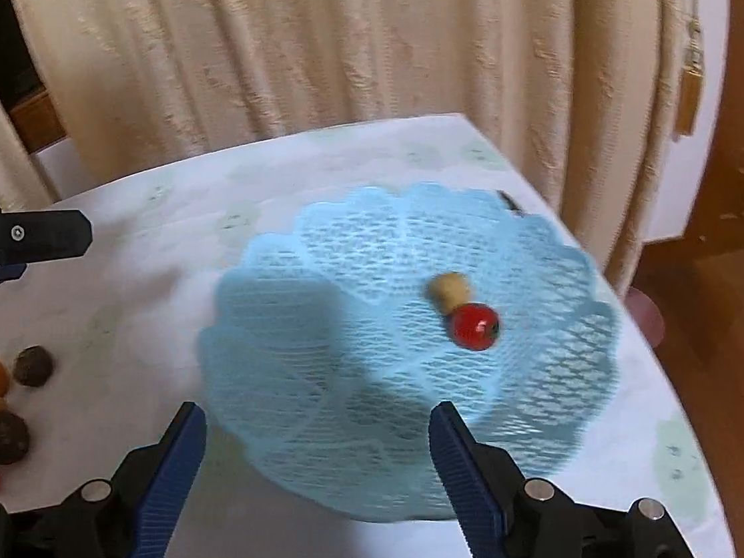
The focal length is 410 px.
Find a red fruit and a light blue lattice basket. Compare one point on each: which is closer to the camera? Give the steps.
Red fruit: pixel (472, 324), depth ≈ 21.8 cm
Light blue lattice basket: pixel (327, 357), depth ≈ 25.0 cm
Depths: 21.8 < 25.0
Closer to the camera: red fruit
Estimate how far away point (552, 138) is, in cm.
63.3
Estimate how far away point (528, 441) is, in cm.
16.3
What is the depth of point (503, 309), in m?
0.233
